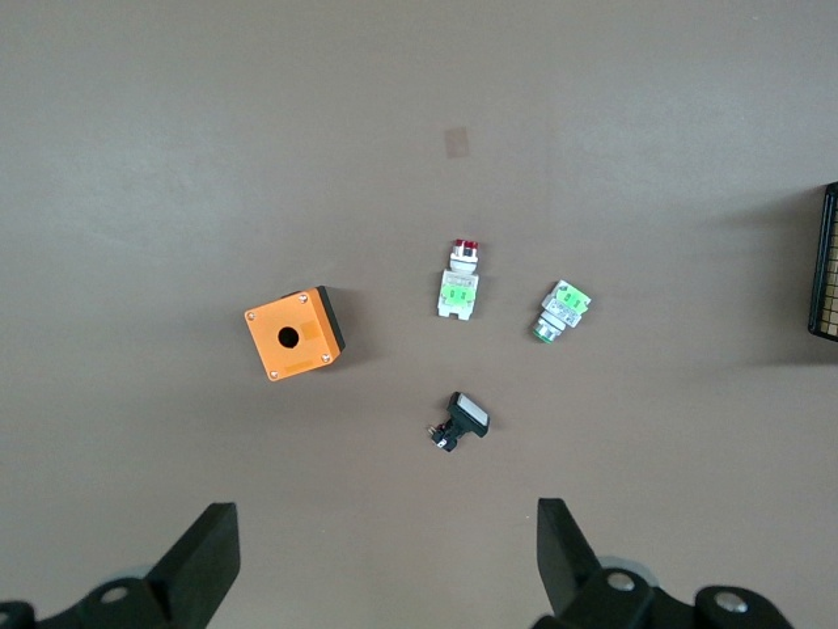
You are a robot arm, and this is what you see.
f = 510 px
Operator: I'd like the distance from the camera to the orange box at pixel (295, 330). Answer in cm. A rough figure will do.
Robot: about 52 cm
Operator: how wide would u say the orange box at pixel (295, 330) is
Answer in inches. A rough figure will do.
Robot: about 3 in
